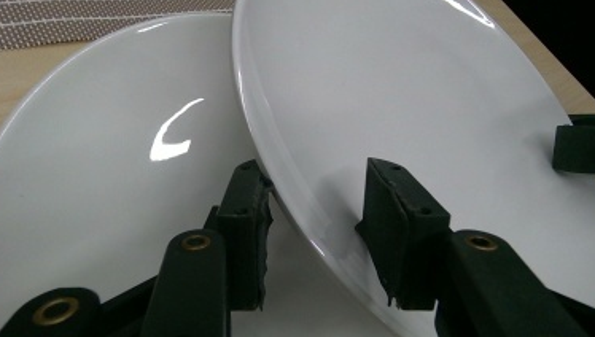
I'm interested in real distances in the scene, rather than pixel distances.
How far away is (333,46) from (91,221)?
4.65 inches

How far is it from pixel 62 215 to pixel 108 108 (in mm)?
43

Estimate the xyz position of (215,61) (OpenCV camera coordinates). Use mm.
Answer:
(-38, -50, 161)

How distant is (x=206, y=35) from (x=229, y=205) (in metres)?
0.108

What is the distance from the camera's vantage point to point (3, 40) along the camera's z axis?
13.6 cm

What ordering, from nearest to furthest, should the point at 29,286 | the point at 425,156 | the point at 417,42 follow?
the point at 29,286 → the point at 425,156 → the point at 417,42

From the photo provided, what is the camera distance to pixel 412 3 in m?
0.193

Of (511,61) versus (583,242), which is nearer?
(583,242)

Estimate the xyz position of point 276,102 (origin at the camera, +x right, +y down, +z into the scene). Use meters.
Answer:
(-0.007, -0.021, 0.109)

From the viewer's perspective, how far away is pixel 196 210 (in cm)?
13.5

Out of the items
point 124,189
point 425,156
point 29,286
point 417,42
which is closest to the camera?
point 29,286

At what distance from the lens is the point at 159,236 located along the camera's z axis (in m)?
0.124

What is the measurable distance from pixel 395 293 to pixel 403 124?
10.1cm

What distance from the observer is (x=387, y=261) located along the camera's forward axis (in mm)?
85

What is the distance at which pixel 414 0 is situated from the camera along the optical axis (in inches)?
7.60

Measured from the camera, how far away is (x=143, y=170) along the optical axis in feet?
0.431

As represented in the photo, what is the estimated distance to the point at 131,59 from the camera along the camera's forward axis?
5.37 inches

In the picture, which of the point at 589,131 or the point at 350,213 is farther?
the point at 589,131

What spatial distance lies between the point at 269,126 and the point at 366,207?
3.6 cm

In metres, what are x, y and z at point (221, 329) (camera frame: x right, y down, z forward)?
(-0.011, 0.024, 0.051)

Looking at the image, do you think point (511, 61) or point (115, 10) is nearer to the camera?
point (115, 10)

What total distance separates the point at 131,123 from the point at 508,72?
0.210m

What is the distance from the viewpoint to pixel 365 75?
0.163 m
